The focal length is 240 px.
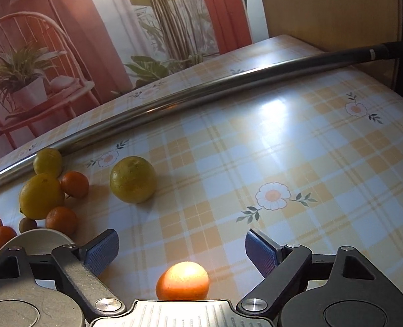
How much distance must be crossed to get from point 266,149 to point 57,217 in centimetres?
23.5

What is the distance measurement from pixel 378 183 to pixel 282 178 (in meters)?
0.098

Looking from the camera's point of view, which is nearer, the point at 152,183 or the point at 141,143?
the point at 152,183

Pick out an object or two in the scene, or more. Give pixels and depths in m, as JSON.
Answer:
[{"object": "glossy yellow-checked tablecloth", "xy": [293, 128], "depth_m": 0.270}]

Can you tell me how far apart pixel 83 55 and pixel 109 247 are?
0.699 metres

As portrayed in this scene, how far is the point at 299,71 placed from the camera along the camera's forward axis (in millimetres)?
329

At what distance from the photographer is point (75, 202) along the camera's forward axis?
0.914 ft

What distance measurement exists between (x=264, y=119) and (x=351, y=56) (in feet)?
0.680

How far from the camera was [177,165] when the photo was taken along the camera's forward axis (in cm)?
27.6

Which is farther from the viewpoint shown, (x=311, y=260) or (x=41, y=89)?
(x=41, y=89)

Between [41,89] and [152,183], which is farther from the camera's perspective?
[41,89]

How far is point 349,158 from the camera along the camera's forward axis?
0.720ft

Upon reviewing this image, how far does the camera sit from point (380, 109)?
9.94 inches

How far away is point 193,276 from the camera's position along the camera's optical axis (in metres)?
0.155

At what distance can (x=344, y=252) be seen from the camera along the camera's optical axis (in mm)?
82

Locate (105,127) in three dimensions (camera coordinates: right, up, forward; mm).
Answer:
(-136, 53, 336)

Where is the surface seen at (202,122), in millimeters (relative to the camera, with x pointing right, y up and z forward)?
(2, 53, 318)

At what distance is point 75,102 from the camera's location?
719 millimetres
